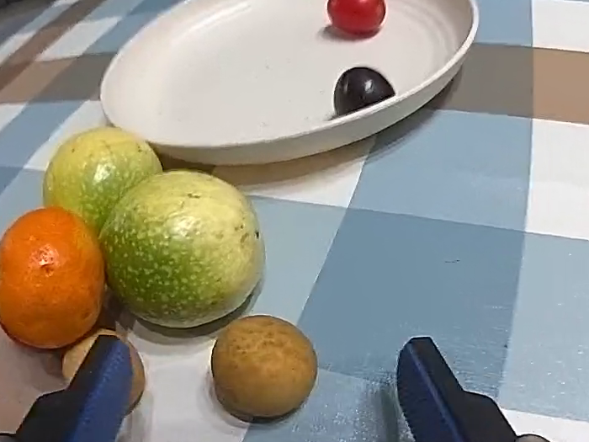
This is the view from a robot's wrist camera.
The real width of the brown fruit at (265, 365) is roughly 28 millimetres.
